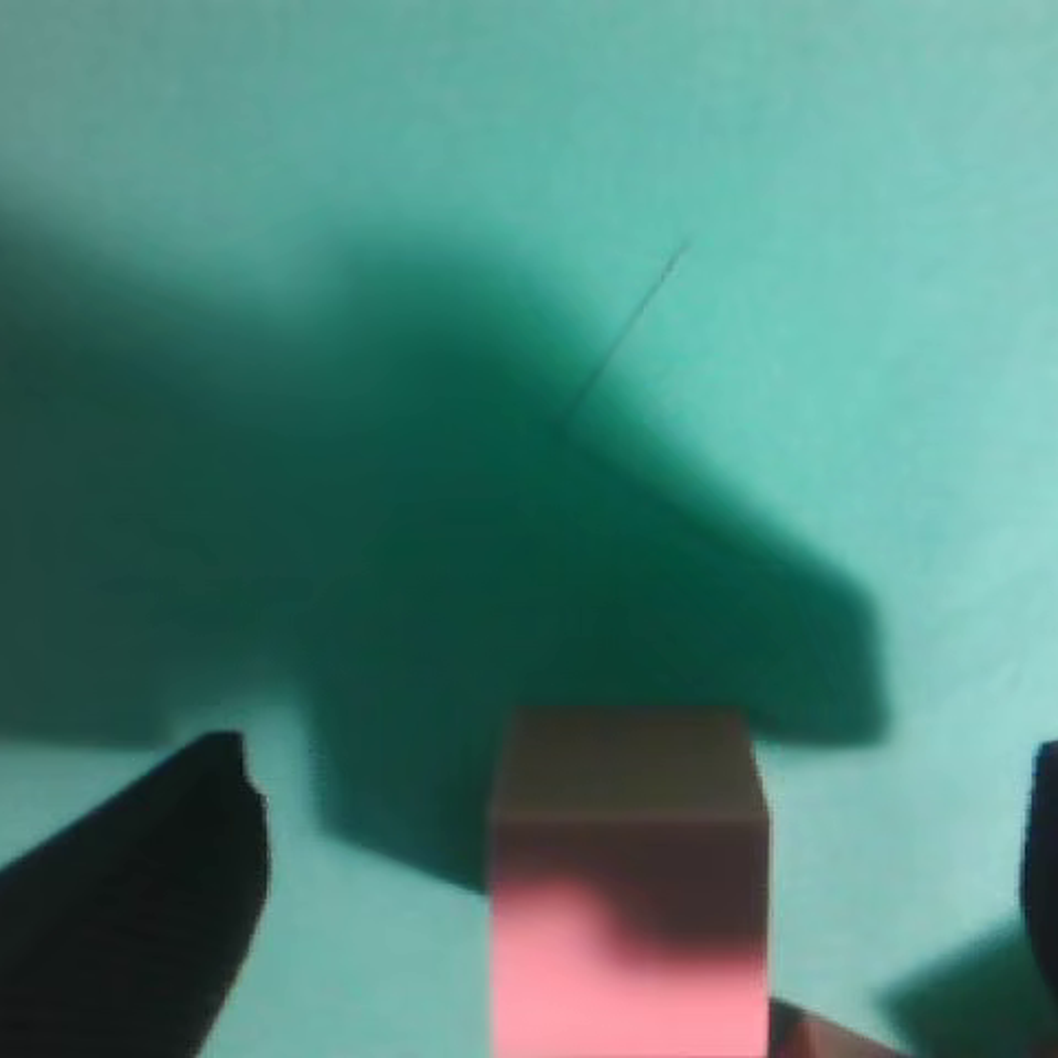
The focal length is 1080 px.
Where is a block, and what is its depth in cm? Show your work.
Position in the image: (631, 821)
Endpoints: (490, 882), (768, 882)
Span in pixels = 768 − 490 = 278 px
Actual span ≈ 2.7 cm
Distance = focal length × actual span ÷ span in pixels = 1080 × 2.7 ÷ 278 = 10.5 cm
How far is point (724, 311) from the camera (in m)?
0.134
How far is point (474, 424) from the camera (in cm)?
13.7
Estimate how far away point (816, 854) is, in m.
0.149
